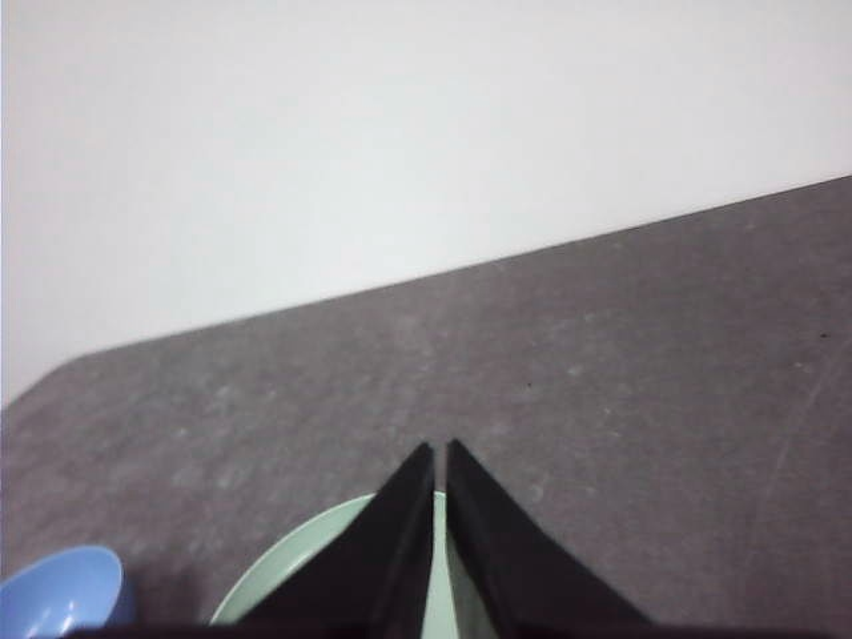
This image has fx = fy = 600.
Left or right: which way does the blue bowl at (75, 589) travel to reach the green plate at (297, 546) in this shot?
right

In the direction the gripper is pointing, would moving 40 cm take the fingertips beyond the green plate at (297, 546)?
yes

Would advancing the gripper 31 cm along its pointing direction carry the fingertips beyond the point level with the blue bowl at (75, 589)?
yes

